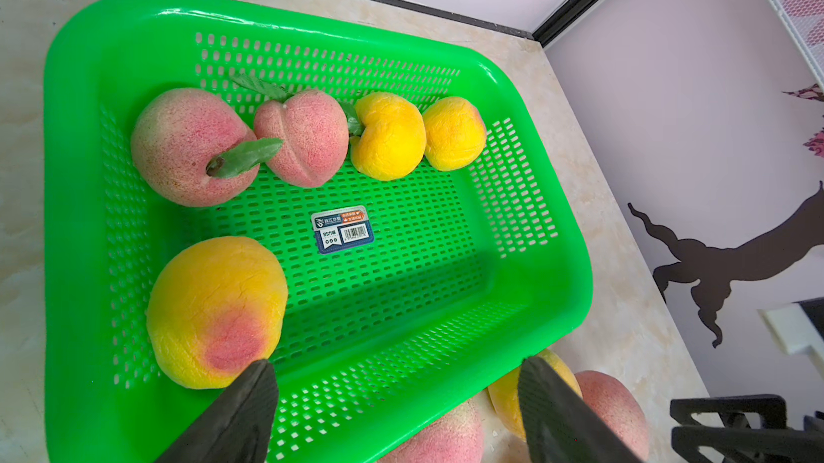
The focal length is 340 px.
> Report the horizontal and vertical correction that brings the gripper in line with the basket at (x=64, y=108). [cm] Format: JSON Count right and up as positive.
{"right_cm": -14.9, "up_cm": 5.0}
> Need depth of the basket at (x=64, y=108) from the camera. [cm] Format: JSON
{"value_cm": 15.3}
